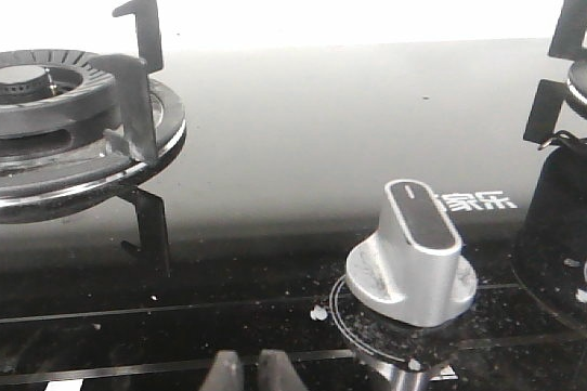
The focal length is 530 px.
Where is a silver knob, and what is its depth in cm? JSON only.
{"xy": [409, 271], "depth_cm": 16.5}
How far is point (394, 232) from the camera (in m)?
0.17
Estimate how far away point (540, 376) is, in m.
0.17
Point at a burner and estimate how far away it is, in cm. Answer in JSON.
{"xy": [41, 129], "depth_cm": 27.2}
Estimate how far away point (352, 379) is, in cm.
16.4
